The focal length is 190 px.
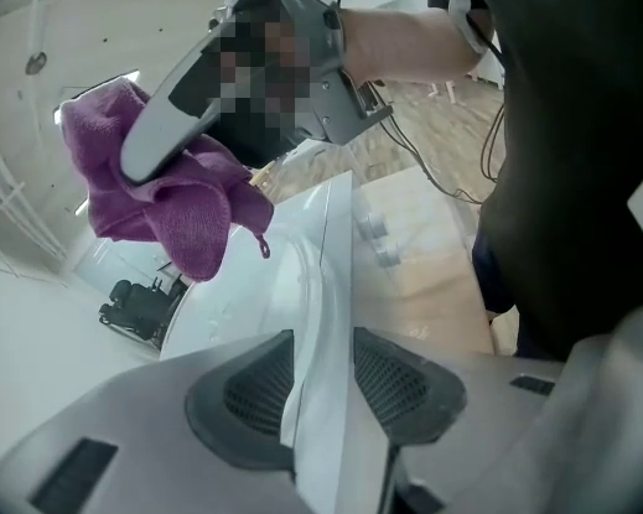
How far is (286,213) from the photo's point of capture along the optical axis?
263 mm

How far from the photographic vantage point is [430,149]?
1967 mm

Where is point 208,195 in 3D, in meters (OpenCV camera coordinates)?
(-0.077, -0.041, 0.111)

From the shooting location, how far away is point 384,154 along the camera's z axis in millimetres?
2391

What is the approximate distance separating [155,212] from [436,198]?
1.865 feet

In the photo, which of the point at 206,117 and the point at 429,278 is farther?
the point at 429,278

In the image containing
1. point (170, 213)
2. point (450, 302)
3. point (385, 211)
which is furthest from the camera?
point (385, 211)

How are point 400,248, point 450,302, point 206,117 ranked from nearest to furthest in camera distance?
1. point 206,117
2. point 450,302
3. point 400,248

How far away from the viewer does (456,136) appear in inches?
72.11

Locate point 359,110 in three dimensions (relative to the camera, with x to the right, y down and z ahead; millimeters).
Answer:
(31, -114, 120)

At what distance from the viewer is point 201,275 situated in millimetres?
126

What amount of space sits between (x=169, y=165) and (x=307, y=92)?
0.11m

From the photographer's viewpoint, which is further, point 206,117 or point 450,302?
point 450,302

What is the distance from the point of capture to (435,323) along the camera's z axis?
298 mm

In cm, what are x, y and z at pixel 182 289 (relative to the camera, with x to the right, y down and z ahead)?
(-163.1, 40.7, 191.0)

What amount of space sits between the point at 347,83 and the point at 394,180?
21.11 inches

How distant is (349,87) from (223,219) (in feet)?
0.46

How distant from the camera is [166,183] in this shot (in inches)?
3.83

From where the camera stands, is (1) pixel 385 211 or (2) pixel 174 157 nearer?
(2) pixel 174 157

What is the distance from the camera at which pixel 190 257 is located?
121mm

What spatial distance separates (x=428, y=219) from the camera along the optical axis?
0.43m

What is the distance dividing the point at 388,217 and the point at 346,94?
425 mm

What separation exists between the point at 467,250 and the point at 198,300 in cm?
50.9
